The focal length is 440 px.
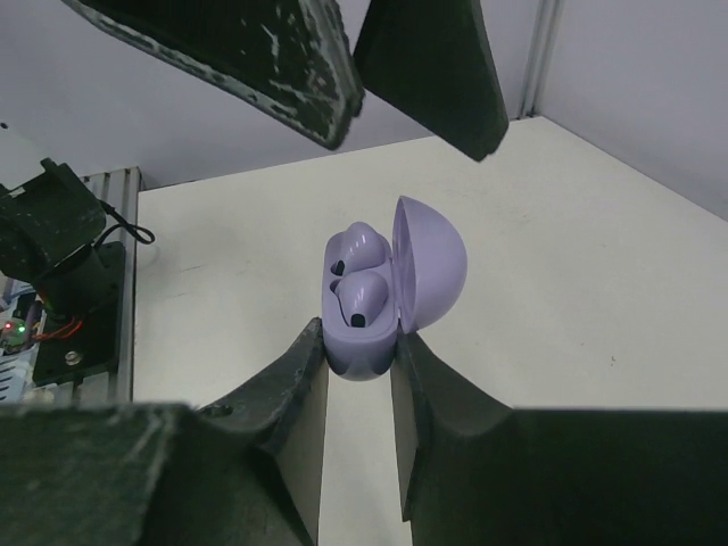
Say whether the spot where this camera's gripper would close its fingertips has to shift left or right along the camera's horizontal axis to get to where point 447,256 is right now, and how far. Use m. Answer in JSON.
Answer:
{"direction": "right", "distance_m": 0.022}

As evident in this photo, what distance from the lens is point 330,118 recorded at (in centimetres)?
8.9

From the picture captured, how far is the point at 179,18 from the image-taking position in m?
0.10

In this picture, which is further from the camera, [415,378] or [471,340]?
[471,340]

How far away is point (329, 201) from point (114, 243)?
0.889ft

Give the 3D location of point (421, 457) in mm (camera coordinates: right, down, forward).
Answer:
(10, 32, 78)

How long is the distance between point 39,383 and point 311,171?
43.2cm

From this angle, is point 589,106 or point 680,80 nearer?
point 680,80

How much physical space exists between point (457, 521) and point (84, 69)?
28.52 inches

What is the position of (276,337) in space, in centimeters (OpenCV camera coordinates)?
(-8.5, 5.9, 42.5)

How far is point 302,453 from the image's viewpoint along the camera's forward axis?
8.0 cm

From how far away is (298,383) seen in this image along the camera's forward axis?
0.298 ft

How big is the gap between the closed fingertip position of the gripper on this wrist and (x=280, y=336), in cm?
29.1

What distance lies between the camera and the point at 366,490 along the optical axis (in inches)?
12.41

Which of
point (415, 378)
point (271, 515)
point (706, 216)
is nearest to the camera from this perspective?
point (271, 515)

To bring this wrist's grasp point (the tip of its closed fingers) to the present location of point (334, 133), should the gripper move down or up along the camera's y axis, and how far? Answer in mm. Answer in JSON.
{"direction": "up", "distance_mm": 47}

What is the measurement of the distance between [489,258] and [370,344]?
0.42 metres

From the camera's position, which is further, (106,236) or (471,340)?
(106,236)

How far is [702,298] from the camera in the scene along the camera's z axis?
450 mm

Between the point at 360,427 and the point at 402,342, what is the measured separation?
25.5cm

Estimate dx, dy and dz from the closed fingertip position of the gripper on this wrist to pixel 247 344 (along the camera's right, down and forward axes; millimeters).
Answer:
(-111, 47, 270)

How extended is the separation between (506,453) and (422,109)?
14.2 centimetres

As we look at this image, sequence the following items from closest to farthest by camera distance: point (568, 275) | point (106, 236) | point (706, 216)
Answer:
point (568, 275), point (106, 236), point (706, 216)

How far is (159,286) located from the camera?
483mm

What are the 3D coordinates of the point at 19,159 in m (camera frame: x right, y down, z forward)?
(-0.282, -0.095, 0.357)

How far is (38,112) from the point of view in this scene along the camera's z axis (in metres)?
0.60

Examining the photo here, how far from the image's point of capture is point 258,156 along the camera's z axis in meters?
0.75
